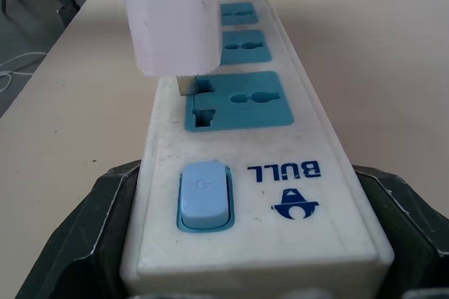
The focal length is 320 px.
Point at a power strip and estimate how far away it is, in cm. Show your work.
Pixel: (245, 167)
Edge pixels: (147, 138), (359, 182)
Size in pixels = √((359 − 147)² + (182 − 138)²) = 217 px
True size ≈ 5.7 cm
Distance from the camera = focal length × true size / size in pixels = 320 × 5.7 / 217 = 8.4 cm
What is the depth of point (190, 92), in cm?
10.5
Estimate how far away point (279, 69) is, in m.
0.12
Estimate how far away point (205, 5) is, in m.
0.07
